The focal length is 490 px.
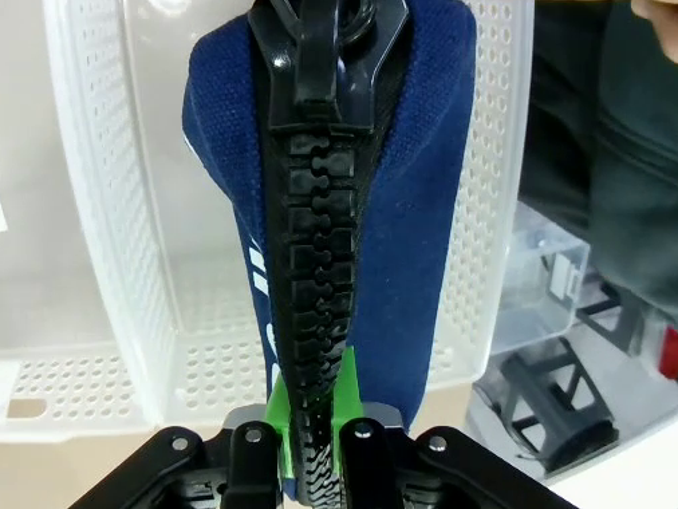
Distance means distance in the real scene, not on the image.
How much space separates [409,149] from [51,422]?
29.2cm

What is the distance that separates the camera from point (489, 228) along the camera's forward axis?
0.27 m

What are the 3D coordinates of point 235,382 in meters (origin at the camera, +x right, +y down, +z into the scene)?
(-0.066, 0.083, 0.301)

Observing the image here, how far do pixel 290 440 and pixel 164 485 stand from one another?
0.04m

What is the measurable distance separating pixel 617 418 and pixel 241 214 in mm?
1908

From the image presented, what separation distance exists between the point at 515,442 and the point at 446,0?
1935 millimetres

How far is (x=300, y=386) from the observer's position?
0.367 ft

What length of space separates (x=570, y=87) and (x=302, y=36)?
375mm

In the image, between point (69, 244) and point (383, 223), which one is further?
point (69, 244)

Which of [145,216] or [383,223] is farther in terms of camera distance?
[145,216]

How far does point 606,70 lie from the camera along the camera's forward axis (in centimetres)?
30.9

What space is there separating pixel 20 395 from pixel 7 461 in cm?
15.9

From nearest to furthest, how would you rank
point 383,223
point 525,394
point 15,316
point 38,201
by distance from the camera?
1. point 383,223
2. point 38,201
3. point 15,316
4. point 525,394

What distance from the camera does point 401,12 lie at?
3.42 inches

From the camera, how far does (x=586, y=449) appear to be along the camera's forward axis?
1497 mm

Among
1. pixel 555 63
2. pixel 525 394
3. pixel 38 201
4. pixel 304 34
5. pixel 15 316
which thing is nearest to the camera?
pixel 304 34

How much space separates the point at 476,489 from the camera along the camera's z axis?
8.9 centimetres

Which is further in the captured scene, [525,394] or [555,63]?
[525,394]

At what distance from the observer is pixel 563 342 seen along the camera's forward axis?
171.2 cm

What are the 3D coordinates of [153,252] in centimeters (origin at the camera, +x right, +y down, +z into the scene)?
(-11.3, -0.1, 28.3)

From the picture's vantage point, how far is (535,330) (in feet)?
5.10

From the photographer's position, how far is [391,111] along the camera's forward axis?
0.294 ft

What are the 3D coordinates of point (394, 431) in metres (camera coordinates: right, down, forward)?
(0.014, 0.043, 0.113)
